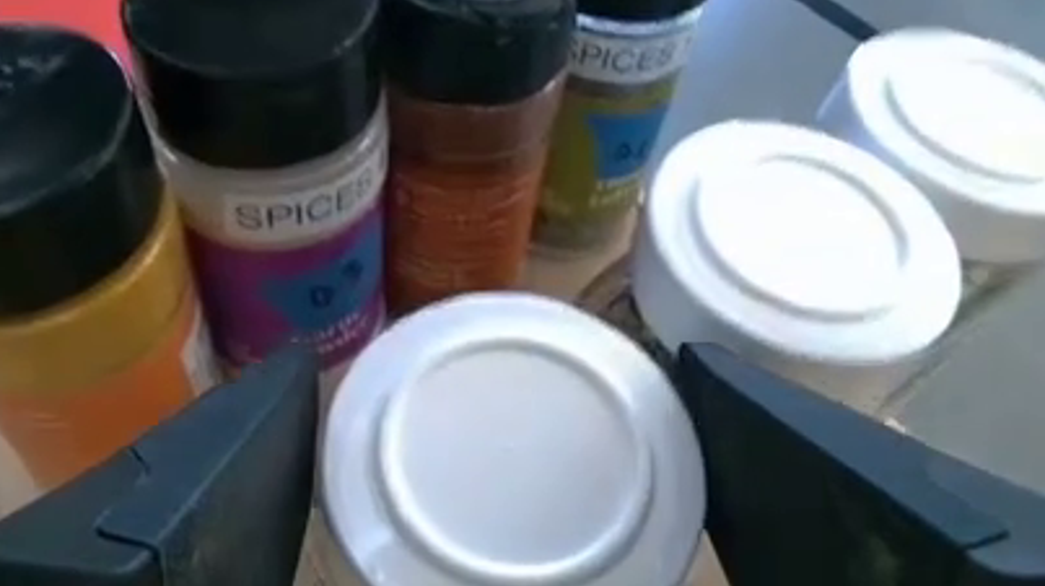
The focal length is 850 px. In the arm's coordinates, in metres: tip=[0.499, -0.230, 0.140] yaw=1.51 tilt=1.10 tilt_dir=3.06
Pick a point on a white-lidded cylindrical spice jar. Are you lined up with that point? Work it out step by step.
White-lidded cylindrical spice jar: pixel (491, 460)
Going straight down, the gripper lands at: (504, 375)
Offset right in the picture ~ -0.004 m
Offset up in the picture ~ -0.017 m
Picture right, in the arm's axes = (cos(yaw), sin(yaw)) = (cos(1.51), sin(1.51)) = (0.061, 0.998)
Picture up, in the arm's axes = (-sin(yaw), cos(yaw)) = (-0.998, 0.061)
Move = offset right * picture right + offset up * picture up = -0.004 * (0.061, 0.998) + (-0.017) * (-0.998, 0.061) = (0.017, -0.005) m
Target = tip + move = (0.499, -0.230) + (0.017, -0.005) = (0.516, -0.235) m
Length of the move = sqrt(0.017**2 + (-0.005)**2) = 0.018 m
Lined up (within 0.02 m)? 0.018 < 0.02, so yes
